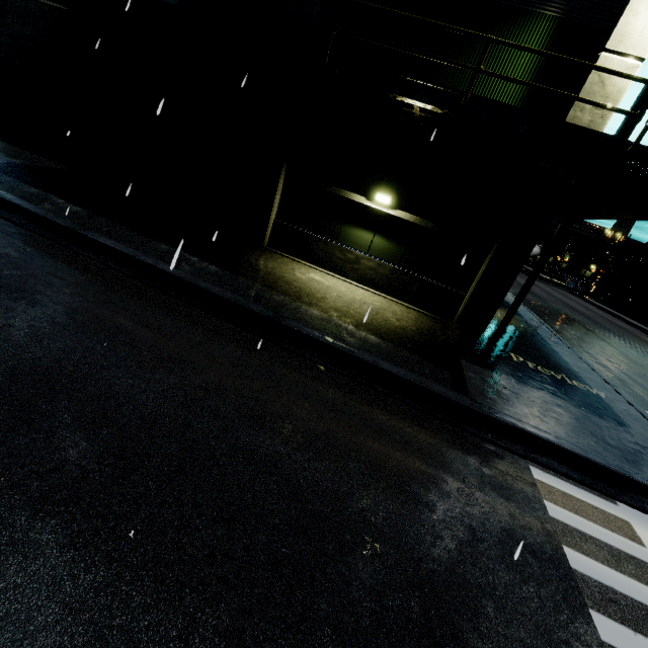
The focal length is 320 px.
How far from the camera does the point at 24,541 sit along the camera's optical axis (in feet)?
7.72

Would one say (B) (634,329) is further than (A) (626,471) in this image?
Yes

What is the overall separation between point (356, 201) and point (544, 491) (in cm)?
891

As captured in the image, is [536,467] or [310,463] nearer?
[310,463]

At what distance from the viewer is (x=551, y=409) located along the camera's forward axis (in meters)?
6.84

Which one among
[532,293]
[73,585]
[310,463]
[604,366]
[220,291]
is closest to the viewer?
[73,585]

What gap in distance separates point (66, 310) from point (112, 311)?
0.60 metres

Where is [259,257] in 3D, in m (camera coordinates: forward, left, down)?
(10.41, 2.07, -2.13)

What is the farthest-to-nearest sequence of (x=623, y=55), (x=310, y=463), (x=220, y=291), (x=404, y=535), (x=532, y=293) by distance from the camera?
(x=532, y=293) > (x=623, y=55) > (x=220, y=291) > (x=310, y=463) > (x=404, y=535)

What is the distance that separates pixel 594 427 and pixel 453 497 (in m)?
4.79

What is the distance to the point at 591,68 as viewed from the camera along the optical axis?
5.66 metres

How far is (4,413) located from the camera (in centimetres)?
316

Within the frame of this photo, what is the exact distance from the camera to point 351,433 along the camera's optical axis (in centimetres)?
453

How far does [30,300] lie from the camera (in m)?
4.86

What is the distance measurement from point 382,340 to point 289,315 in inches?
94.9

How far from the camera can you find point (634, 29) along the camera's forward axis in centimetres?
744

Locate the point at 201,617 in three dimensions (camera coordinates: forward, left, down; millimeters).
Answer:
(2299, 866, 2080)

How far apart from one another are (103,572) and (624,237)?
57.9 m

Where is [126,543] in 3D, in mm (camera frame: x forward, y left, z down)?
(2541, 1552, 1719)

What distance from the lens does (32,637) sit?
1965 millimetres

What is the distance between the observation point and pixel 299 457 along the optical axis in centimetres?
386

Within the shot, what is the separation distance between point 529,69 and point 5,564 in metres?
12.6

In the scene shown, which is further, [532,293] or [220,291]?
[532,293]
